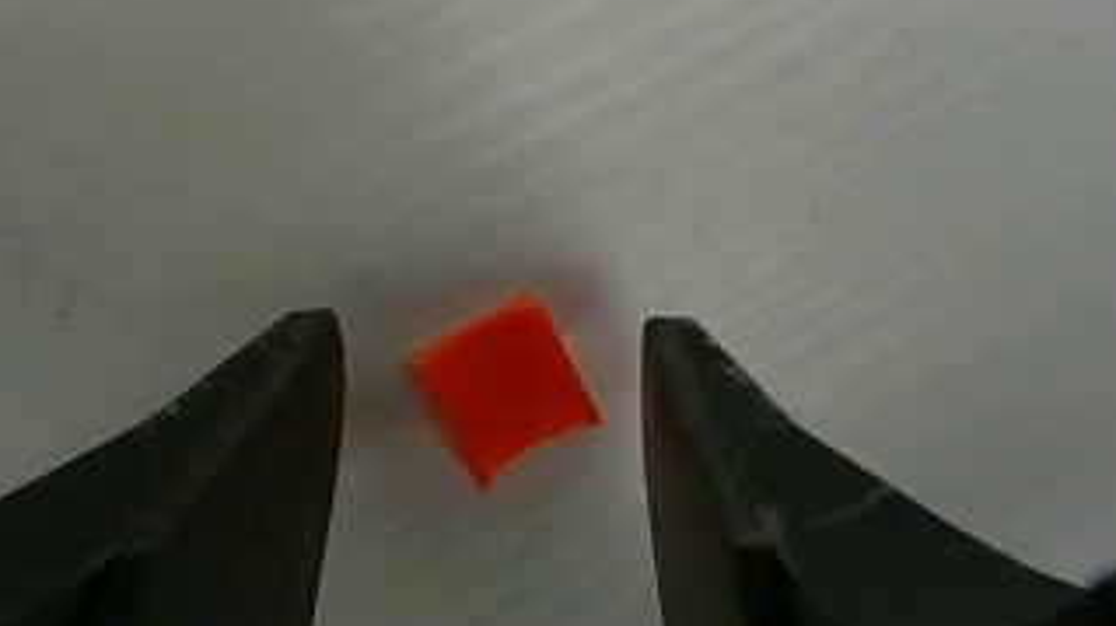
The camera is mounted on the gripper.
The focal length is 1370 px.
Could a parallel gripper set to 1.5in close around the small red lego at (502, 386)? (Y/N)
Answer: Y
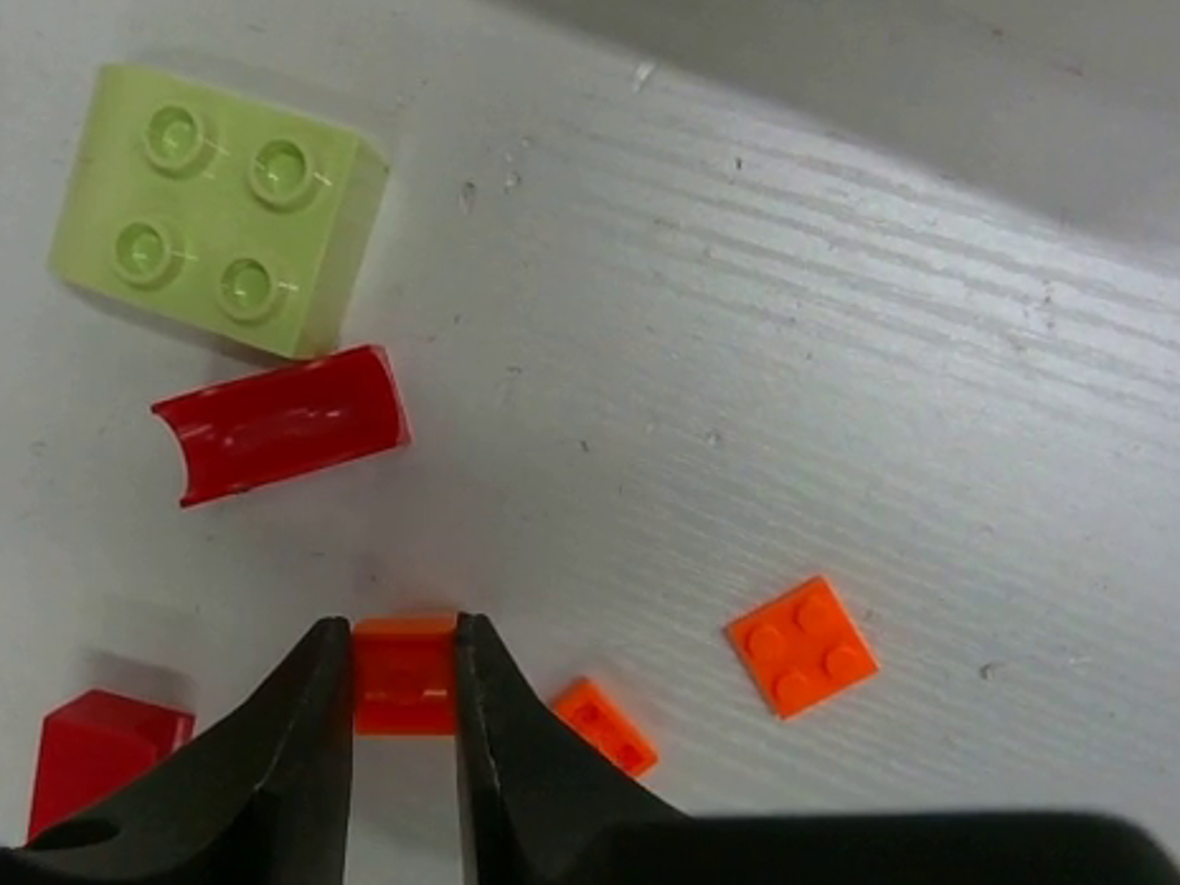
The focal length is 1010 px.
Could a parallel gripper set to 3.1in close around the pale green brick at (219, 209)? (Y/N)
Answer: Y
